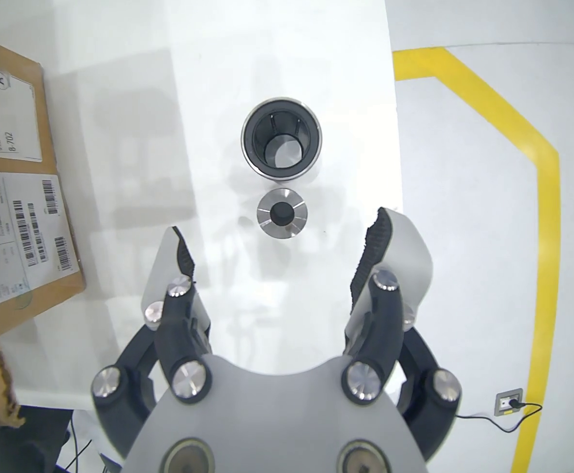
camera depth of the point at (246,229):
224 millimeters
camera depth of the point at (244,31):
184 millimeters
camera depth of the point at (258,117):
140 millimeters
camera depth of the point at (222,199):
218 millimeters
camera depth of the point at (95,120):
205 millimeters
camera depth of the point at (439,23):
668 millimeters
